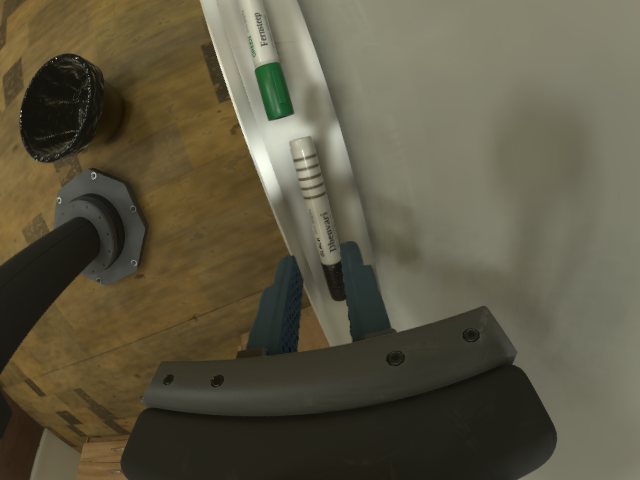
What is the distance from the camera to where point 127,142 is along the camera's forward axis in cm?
69.0

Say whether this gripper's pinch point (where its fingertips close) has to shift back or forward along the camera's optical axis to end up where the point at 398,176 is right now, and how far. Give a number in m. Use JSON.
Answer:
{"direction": "back", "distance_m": 0.019}

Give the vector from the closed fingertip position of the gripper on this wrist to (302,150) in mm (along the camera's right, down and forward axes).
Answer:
(-12, -74, 9)

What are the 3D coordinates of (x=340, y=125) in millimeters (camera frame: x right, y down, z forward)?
(15, -86, 177)

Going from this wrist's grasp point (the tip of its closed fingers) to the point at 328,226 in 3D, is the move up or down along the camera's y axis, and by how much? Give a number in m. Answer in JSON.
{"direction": "up", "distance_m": 0.024}

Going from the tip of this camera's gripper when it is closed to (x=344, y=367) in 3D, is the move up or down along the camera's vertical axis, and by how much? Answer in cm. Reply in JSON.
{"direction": "down", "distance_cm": 1.8}

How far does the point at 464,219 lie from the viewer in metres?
0.10

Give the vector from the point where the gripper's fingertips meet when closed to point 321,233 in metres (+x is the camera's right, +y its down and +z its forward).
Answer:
(0.001, -0.019, 0.035)

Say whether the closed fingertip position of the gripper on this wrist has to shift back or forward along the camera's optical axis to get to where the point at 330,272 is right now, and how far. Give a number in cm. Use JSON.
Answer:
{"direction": "forward", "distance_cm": 4.9}

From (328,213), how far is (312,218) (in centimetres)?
1.2

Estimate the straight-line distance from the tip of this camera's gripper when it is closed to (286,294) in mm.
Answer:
42

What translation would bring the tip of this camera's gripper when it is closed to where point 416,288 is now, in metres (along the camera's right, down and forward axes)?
(0.067, 0.020, 0.014)

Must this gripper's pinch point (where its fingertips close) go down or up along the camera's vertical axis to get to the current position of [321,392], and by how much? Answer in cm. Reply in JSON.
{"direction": "down", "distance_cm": 2.3}

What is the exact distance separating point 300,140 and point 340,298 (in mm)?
132

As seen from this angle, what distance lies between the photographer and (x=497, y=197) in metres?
0.07

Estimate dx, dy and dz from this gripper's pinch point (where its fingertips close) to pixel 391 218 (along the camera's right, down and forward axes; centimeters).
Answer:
(4.7, -2.8, 1.1)

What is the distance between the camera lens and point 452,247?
0.11 meters

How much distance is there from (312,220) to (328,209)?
14mm

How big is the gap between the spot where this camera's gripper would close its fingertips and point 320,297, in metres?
0.08

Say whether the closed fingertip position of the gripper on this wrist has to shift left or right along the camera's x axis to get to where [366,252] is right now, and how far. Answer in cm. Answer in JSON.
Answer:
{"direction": "right", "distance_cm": 4.2}
